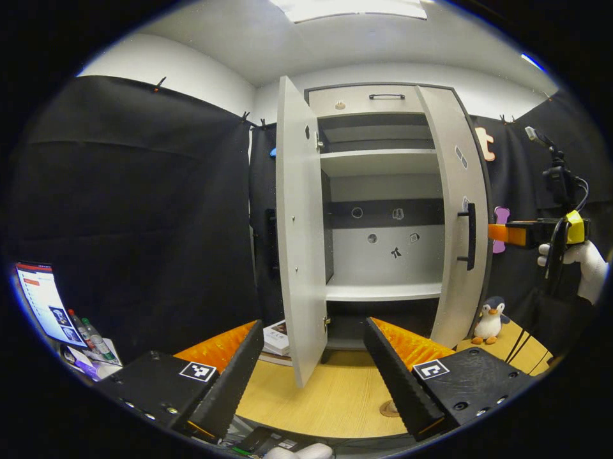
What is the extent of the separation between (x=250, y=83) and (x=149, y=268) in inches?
84.68

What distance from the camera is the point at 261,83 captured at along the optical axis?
162.6 cm

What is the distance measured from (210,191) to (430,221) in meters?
0.999

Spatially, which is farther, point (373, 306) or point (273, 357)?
point (373, 306)

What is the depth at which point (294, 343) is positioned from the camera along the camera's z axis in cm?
31.7

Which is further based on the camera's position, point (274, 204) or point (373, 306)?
point (274, 204)

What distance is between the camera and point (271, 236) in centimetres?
116.8

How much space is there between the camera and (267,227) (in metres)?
1.171

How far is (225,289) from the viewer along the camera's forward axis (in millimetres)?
984

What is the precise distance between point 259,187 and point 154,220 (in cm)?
66.4

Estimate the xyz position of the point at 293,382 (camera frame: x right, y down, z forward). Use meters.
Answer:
(-0.050, 0.585, 0.499)

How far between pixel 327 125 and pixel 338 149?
0.181 metres

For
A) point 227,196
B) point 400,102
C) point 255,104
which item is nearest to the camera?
point 400,102

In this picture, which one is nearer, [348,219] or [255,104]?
[348,219]

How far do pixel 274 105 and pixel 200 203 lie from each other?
142.5cm

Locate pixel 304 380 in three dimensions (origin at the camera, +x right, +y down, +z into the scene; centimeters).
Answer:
(-0.8, 39.5, 34.5)

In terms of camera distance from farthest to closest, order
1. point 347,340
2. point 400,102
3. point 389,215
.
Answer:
1. point 389,215
2. point 347,340
3. point 400,102

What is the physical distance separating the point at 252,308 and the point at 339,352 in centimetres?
70.5

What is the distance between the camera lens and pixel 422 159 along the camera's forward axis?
518 millimetres

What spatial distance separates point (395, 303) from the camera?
72.2cm

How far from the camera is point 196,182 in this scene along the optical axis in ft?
2.756

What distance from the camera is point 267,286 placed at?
3.886ft

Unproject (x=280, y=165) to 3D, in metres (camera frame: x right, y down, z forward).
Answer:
(-0.041, -0.111, 0.296)
